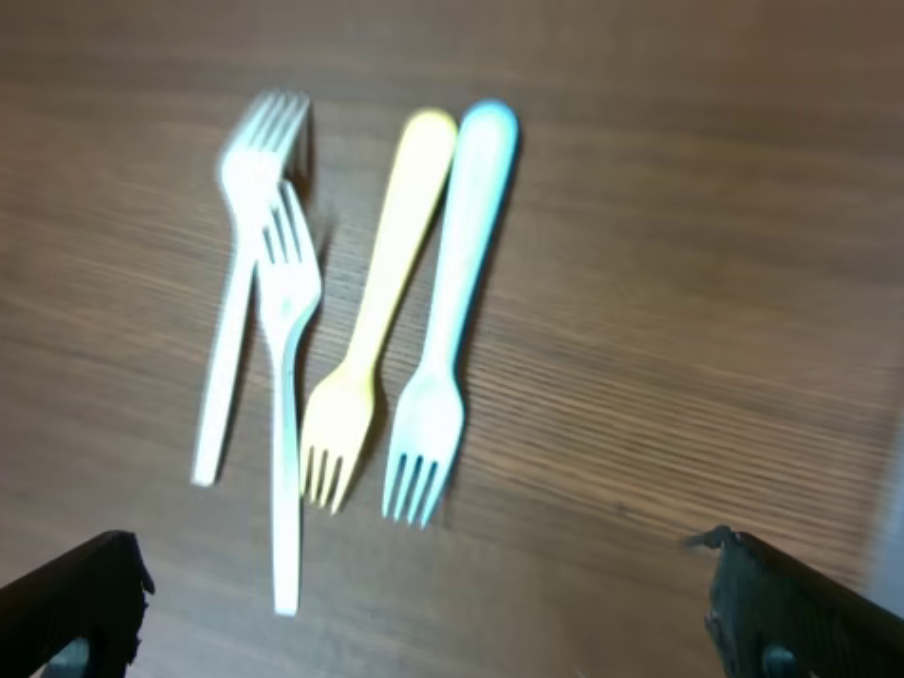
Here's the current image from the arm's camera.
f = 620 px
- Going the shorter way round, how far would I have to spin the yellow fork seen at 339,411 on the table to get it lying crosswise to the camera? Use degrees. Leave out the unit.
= 73
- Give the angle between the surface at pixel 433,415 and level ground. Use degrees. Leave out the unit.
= 4
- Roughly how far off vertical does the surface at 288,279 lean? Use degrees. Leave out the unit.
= 85
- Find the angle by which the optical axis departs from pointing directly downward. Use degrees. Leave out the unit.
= 13
